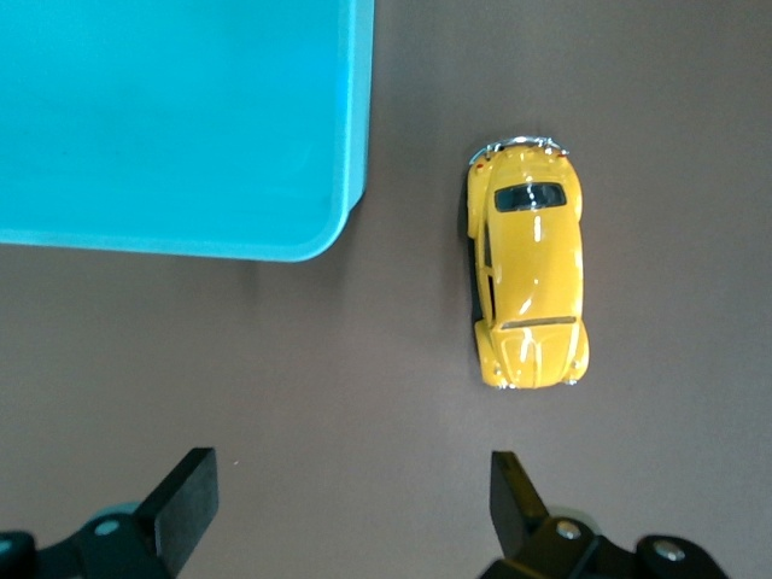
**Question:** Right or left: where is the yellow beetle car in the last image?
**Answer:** right

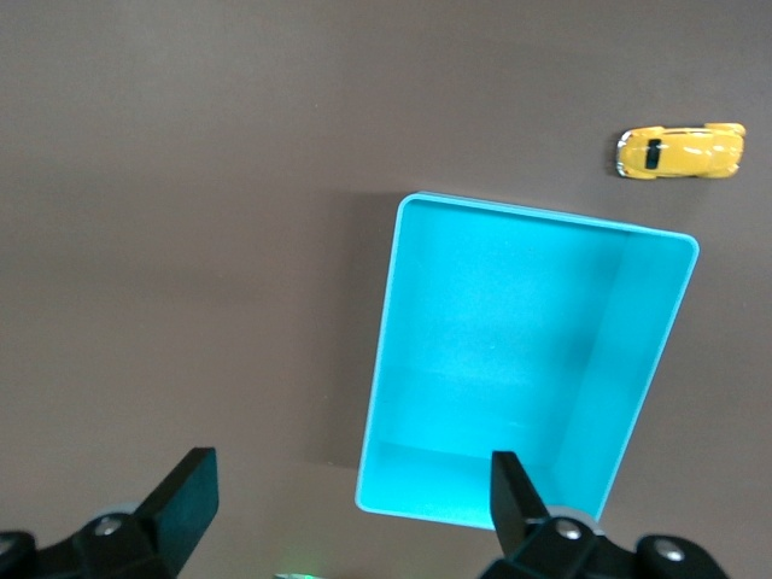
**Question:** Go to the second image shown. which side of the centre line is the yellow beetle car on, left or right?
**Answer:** right

